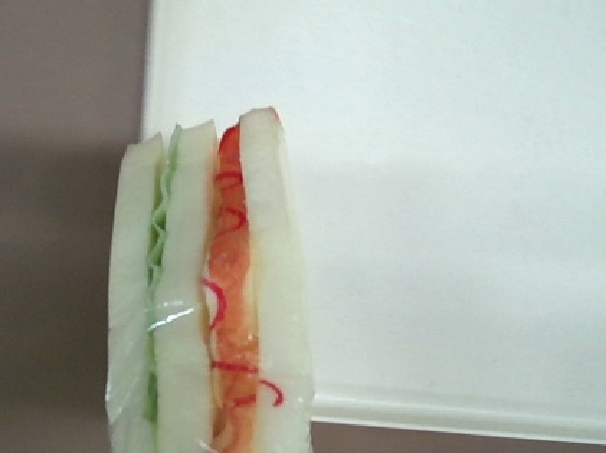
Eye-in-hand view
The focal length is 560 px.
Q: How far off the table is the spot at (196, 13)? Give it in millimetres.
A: It's 0 millimetres up.
